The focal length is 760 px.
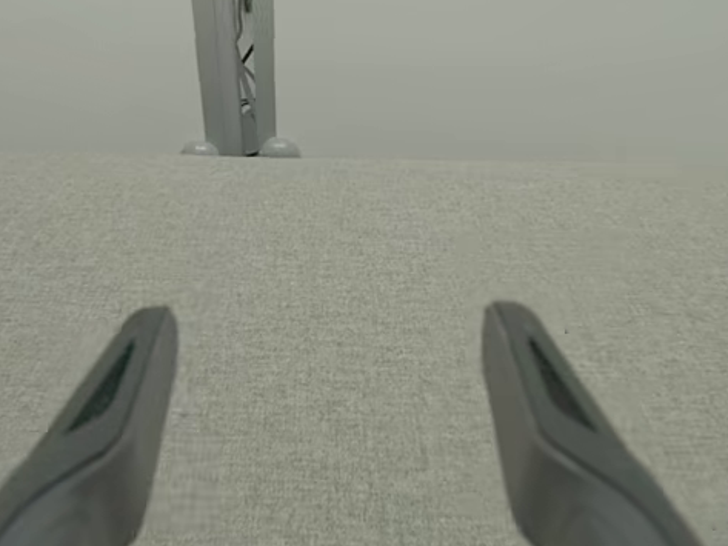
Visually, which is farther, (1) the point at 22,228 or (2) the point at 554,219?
(2) the point at 554,219

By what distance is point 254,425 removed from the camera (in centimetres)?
23.1

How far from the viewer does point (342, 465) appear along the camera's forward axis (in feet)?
0.728

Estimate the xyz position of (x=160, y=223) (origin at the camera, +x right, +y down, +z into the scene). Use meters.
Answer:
(-0.089, -0.021, 0.324)

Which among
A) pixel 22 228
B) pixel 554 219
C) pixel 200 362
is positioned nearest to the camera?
pixel 200 362

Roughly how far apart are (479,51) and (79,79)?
0.346 m

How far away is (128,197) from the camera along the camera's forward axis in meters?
0.343

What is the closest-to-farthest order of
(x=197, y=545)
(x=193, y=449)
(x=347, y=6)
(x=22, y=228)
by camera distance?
(x=197, y=545), (x=193, y=449), (x=22, y=228), (x=347, y=6)

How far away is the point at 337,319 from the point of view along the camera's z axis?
0.904 ft

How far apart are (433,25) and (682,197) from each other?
0.310 metres

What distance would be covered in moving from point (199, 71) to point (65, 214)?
1.126 ft

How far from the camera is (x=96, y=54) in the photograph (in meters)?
0.618

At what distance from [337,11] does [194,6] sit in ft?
0.390

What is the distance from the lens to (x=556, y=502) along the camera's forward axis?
8.2cm

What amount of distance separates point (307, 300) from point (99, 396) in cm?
19.7

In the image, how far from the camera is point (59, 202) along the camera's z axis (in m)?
0.336

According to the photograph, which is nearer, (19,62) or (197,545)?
(197,545)

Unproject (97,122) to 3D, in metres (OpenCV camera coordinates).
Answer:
(-0.240, -0.135, 0.656)

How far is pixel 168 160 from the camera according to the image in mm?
379

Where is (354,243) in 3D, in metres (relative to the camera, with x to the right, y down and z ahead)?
(-0.005, -0.012, 0.318)

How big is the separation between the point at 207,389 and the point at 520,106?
1.633ft

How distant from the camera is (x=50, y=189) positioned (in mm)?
348

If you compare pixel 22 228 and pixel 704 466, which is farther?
pixel 22 228
